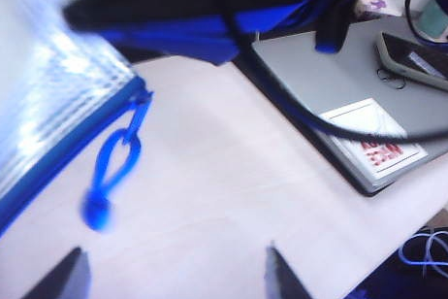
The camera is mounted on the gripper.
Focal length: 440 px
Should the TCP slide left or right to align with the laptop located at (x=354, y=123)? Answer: Confirmed: right.
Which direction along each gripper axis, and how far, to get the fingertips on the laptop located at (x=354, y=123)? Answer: The gripper should go 0.160 m right, 0.199 m down and 0.351 m forward.
